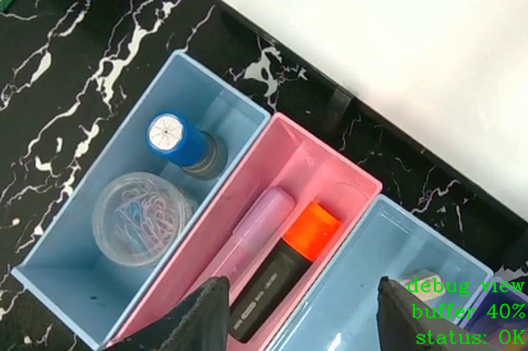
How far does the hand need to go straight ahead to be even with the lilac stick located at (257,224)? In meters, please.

0.133 m

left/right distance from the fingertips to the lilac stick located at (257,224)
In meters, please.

left 0.029 m

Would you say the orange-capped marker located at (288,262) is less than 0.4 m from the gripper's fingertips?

yes

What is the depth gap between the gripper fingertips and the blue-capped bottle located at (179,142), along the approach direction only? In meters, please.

0.147 m

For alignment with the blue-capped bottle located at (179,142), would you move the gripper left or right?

left

